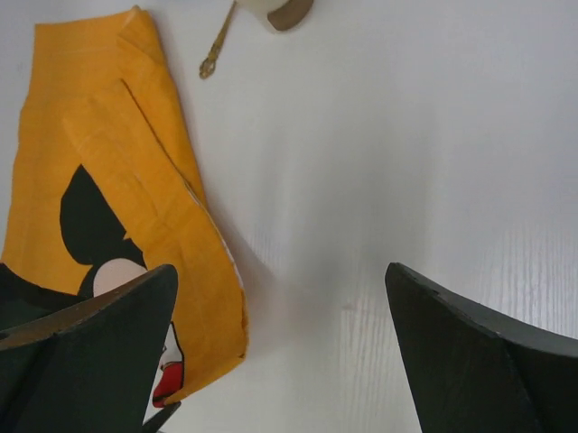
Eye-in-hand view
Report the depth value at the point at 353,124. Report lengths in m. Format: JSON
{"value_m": 0.323}
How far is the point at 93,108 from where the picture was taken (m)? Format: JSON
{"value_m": 0.447}
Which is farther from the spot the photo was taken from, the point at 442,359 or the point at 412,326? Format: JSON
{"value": "point at 412,326"}
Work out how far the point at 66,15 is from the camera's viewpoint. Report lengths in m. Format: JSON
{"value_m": 0.509}
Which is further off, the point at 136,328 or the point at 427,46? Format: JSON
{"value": "point at 427,46"}
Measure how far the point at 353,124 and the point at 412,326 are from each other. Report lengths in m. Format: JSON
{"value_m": 0.238}
